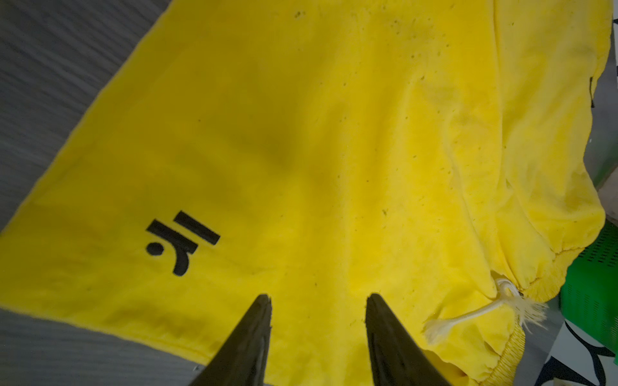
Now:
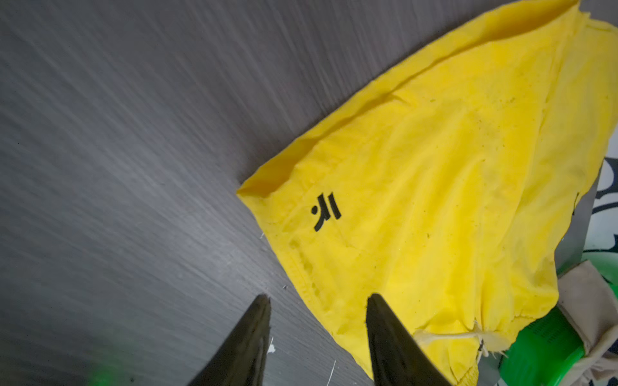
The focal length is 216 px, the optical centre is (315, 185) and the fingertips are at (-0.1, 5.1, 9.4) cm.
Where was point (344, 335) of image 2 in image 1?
[303, 383]
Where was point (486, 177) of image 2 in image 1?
[436, 101]
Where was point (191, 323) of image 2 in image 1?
out of view
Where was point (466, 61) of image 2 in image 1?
out of view
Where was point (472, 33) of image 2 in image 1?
out of view
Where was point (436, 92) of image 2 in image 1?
[294, 2]
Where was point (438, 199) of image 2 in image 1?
[379, 158]
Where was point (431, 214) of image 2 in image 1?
[377, 181]
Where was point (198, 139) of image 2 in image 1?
out of view
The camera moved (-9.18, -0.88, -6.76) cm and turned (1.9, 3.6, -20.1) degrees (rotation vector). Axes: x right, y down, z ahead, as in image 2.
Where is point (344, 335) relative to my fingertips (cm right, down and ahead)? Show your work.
Match in image 1: (303, 383)
Lens distortion: small
Corrected for the turn = (303, 383) rotated by (-1.9, -3.6, 20.1) degrees = (217, 380)
Parallax in x = 217 − 344 = -127 px
Pixels from centre = 217 − 315 = -98 px
Depth = (focal length × move right − pixels from centre × move ahead) ÷ parallax = (216 × (-9.18) − (-98) × (-6.76)) ÷ (-127) = (-1982.88 − 662.48) ÷ (-127) = -2645.36 ÷ (-127) = 20.8 cm
Right of the camera ≈ 2.8 cm
Down from the camera ≈ 13.5 cm
From the fingertips = (right, down, depth) − fingertips = (2.8, 13.5, 20.8) − (-0.1, 5.1, 9.4) = (2.9, 8.4, 11.4) cm
Is that point where the fingertips would close? no
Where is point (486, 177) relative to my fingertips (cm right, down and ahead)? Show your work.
Match in image 1: (436, 101)
Lens distortion: small
Corrected for the turn = (436, 101) rotated by (-1.9, -3.6, 20.1) degrees = (437, 154)
Parallax in x = 437 − 486 = -49 px
Pixels from centre = 437 − 315 = 122 px
Depth = (focal length × move right − pixels from centre × move ahead) ÷ parallax = (216 × (-9.18) − 122 × (-6.76)) ÷ (-49) = (-1982.88 − (-824.72)) ÷ (-49) = -1158.16 ÷ (-49) = 23.6 cm
Right of the camera ≈ 18.6 cm
Down from the camera ≈ -0.7 cm
From the fingertips = (right, down, depth) − fingertips = (18.6, -0.7, 23.6) − (-0.1, 5.1, 9.4) = (18.7, -5.8, 14.2) cm
Is that point where the fingertips would close? no
